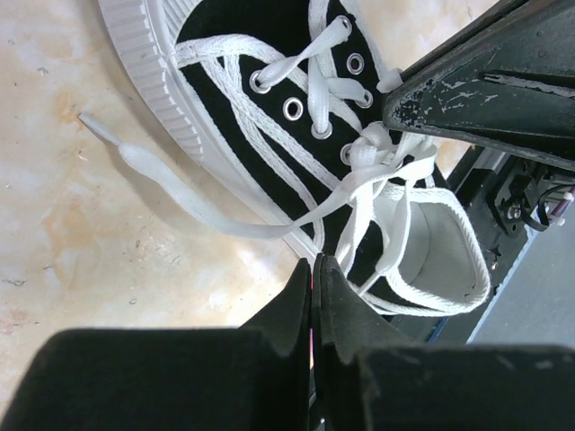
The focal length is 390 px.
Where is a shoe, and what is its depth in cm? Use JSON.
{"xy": [260, 76], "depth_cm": 14.6}
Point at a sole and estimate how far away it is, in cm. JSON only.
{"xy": [142, 21], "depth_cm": 13.0}
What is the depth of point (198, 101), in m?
0.145
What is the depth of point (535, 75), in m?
0.124
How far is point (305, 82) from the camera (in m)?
0.151
